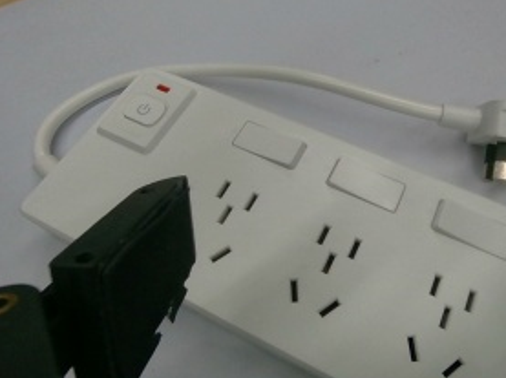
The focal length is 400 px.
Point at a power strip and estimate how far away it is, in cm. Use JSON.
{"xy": [309, 245], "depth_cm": 14.8}
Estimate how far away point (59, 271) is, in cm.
6.2
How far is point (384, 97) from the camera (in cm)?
18.2
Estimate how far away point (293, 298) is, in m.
0.14
